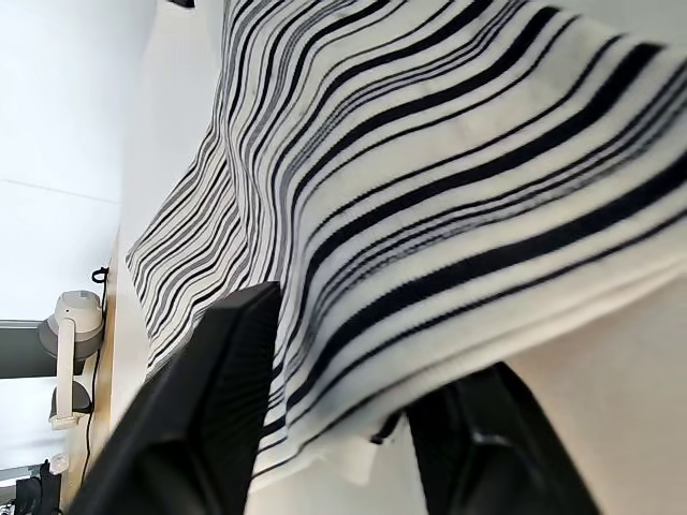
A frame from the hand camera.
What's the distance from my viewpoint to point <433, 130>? It's roughly 3.4 inches from the lens.
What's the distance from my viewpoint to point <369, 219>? It's roughly 3.4 inches from the lens.
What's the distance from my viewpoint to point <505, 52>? It's roughly 3.2 inches from the lens.
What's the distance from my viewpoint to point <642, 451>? It's roughly 2.5 inches from the lens.
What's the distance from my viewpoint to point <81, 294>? It's roughly 27.7 inches from the lens.
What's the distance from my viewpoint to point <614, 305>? It's roughly 2.6 inches from the lens.
